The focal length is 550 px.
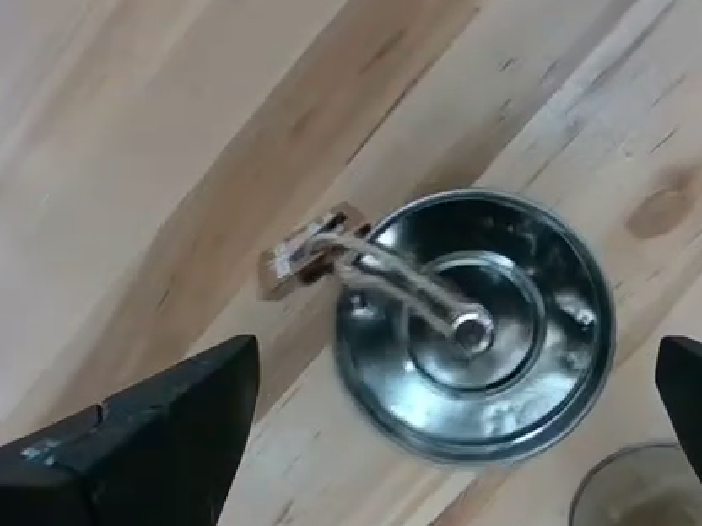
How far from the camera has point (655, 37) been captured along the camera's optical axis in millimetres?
207

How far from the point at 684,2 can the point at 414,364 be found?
0.594ft

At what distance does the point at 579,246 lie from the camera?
0.482 feet

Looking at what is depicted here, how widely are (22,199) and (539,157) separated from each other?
0.763 ft

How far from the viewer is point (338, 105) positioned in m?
0.24

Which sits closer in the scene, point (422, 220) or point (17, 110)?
point (422, 220)

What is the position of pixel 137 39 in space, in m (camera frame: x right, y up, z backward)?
(-0.093, 0.099, -0.253)

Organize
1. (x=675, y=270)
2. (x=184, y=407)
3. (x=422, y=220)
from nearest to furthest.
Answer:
(x=184, y=407) → (x=422, y=220) → (x=675, y=270)

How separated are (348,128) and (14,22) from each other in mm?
160

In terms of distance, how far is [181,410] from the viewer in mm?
80

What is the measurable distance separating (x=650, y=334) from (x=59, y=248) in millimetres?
266

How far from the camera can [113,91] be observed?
256 millimetres

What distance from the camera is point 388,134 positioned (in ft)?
0.76

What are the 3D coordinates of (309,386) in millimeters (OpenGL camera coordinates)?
(-18, -56, -247)

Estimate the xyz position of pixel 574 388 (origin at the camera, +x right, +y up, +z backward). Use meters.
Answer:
(0.063, -0.036, -0.148)

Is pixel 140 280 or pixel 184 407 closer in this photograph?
pixel 184 407

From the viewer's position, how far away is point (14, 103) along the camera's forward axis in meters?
0.27

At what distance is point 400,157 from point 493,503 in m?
0.16

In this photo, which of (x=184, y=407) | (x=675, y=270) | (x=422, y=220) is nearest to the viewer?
(x=184, y=407)

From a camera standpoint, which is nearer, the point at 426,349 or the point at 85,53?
the point at 426,349

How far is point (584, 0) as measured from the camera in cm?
21.1

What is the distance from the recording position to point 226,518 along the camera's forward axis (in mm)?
259

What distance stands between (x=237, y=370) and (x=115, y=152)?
19.3 cm
